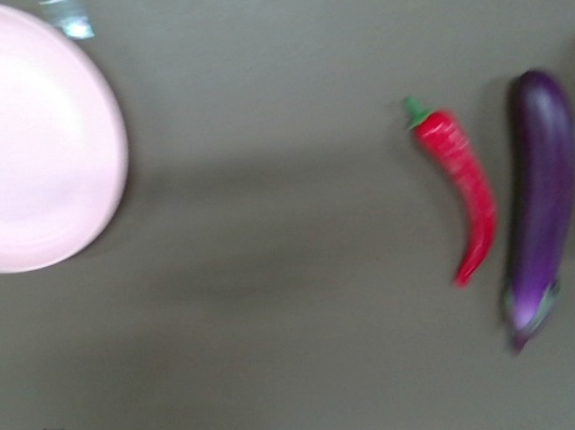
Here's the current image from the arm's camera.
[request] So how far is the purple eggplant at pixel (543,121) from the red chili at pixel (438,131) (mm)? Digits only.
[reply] 75
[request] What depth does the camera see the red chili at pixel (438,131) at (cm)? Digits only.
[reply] 37.5
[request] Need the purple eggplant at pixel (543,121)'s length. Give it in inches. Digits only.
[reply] 8.5
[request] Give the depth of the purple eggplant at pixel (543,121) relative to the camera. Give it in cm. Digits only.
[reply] 36.0
